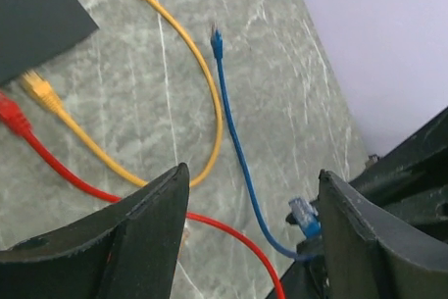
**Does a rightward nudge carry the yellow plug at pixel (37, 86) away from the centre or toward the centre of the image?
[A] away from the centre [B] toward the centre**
B

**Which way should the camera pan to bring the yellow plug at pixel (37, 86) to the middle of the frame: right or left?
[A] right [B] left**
B

